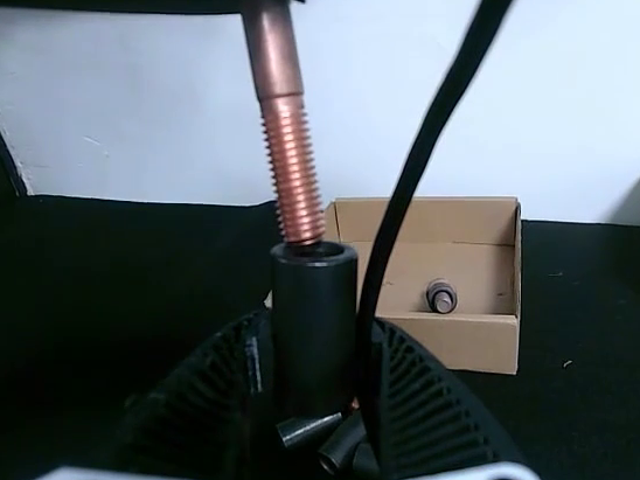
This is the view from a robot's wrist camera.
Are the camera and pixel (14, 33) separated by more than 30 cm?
yep

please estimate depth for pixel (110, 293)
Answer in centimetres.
approximately 45.3 cm

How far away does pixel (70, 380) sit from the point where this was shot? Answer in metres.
approximately 0.359 m

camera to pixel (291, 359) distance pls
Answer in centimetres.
approximately 12.0 cm

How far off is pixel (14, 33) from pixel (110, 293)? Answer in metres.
approximately 0.317 m

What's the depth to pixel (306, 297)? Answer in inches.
approximately 4.5 in

